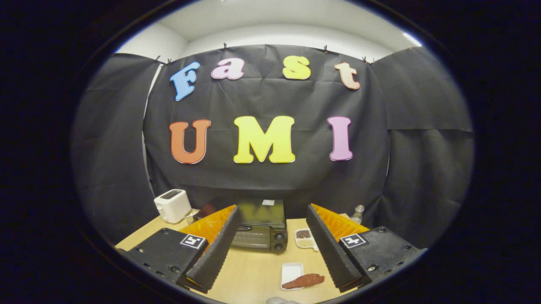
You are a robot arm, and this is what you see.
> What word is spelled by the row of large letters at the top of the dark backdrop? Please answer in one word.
Fast
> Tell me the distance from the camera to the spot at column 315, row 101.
76.5 cm
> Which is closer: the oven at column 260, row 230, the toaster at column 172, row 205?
the oven
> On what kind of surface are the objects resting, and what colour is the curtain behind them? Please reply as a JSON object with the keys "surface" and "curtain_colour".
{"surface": "table", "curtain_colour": "black"}
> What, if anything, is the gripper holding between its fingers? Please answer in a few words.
Nothing; the gripper is empty.
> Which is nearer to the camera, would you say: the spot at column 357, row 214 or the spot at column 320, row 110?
the spot at column 357, row 214
